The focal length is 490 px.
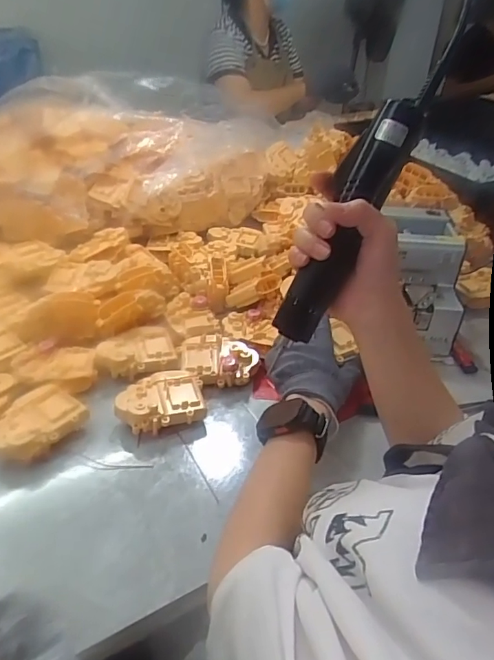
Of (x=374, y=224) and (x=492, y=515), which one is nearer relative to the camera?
(x=492, y=515)

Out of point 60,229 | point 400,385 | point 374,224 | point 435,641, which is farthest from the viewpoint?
point 60,229

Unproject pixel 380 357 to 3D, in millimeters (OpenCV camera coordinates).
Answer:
(110, 22, 404)

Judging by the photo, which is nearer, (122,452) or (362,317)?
(362,317)

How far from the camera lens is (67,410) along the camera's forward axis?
535 millimetres

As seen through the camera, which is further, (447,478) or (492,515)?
(447,478)

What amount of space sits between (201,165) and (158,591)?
0.710m

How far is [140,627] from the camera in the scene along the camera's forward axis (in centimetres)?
40.1

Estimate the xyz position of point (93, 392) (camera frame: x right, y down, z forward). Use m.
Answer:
(-0.187, 0.076, 0.600)

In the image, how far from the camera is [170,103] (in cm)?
92.3

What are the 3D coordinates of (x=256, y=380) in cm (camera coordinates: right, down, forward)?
(1.2, 6.4, 62.5)

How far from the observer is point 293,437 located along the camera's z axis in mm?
445

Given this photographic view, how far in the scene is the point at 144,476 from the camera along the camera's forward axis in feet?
1.667

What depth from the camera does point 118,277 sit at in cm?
67.9

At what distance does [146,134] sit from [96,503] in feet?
2.075

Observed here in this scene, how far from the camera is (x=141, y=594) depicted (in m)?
0.415

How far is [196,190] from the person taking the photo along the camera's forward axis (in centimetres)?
89.1

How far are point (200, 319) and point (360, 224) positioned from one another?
0.364 meters

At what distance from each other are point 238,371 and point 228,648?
355 millimetres

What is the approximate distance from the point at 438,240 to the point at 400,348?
32.2 cm

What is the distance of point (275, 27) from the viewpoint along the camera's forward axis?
1675mm

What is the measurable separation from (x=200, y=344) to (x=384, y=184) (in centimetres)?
33.5

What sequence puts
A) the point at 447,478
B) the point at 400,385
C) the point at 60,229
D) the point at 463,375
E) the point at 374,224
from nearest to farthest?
the point at 447,478
the point at 374,224
the point at 400,385
the point at 463,375
the point at 60,229
